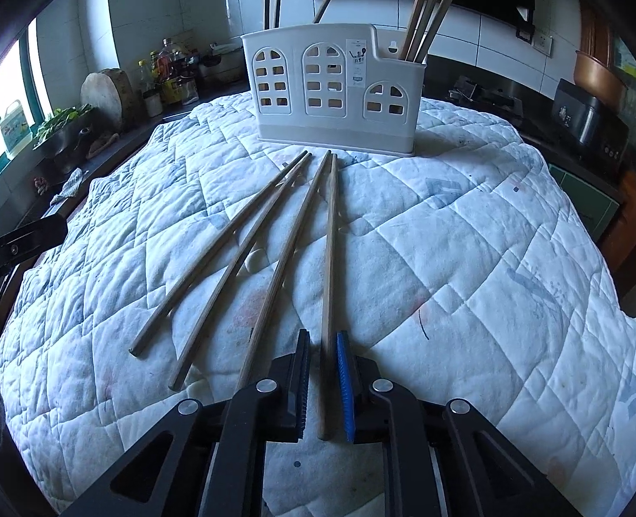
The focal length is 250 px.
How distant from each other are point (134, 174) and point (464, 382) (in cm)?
45.2

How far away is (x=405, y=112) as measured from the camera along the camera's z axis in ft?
0.707

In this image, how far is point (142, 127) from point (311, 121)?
729 mm

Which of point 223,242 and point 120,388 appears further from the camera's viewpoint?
point 223,242

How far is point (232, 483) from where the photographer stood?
3.6cm

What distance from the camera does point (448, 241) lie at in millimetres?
168

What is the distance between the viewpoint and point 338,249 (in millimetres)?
167

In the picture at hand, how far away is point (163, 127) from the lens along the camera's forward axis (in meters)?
0.399

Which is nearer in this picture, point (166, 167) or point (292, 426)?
point (292, 426)

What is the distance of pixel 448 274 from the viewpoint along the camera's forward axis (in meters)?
0.149

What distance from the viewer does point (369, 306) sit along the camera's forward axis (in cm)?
13.9

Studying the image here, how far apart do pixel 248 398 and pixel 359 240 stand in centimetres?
12.8

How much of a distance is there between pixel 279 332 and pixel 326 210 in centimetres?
10.1

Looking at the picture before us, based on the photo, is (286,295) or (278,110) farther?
(278,110)

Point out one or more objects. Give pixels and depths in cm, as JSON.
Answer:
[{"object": "white quilt", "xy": [465, 249], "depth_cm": 16.2}, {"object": "white utensil holder", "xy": [333, 88], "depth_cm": 21.6}]

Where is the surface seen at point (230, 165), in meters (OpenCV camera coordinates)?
(-0.095, -0.103, 0.255)

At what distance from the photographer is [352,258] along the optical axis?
16.2 centimetres

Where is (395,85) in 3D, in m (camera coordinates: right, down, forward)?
(0.074, -0.168, 0.196)
